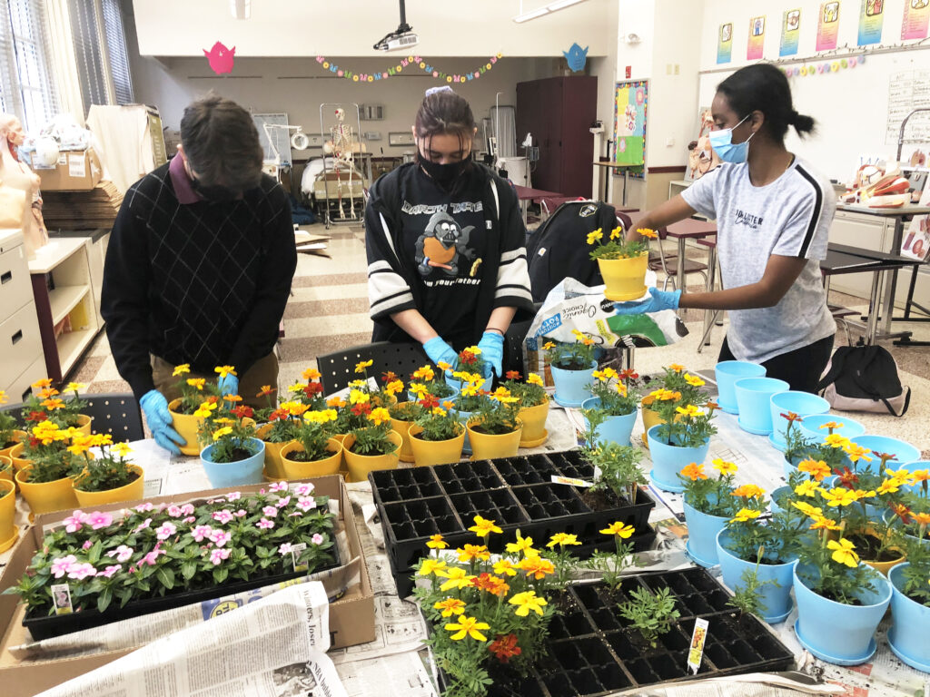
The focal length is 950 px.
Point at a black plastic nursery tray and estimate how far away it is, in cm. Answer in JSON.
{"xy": [153, 603], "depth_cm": 155.1}
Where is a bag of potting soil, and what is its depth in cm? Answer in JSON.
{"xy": [594, 323], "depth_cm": 237.0}
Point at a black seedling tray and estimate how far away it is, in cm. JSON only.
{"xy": [497, 503], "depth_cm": 180.5}
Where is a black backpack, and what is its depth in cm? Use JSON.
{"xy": [568, 245], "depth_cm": 346.3}
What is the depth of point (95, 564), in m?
1.571
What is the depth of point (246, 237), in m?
2.431
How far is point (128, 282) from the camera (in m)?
2.322
